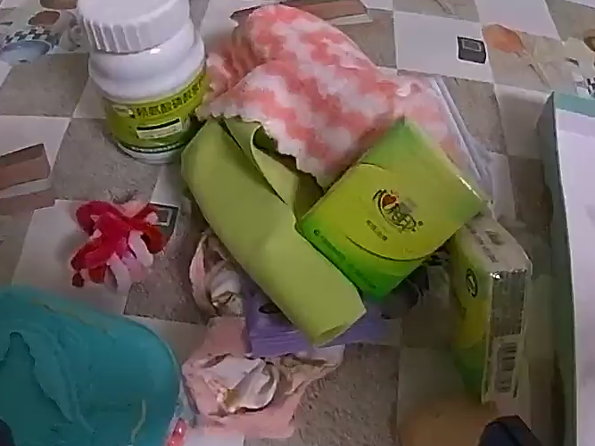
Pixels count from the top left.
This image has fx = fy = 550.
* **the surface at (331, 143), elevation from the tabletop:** 6.4 centimeters
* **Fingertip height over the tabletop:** 11.1 centimeters
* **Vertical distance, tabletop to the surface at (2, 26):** 0.0 centimeters
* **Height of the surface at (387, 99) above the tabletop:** 8.3 centimeters
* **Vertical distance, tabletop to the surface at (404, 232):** 6.1 centimeters
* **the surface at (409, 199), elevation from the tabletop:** 7.1 centimeters
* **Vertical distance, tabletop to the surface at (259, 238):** 4.8 centimeters
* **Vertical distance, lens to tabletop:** 24.3 centimeters
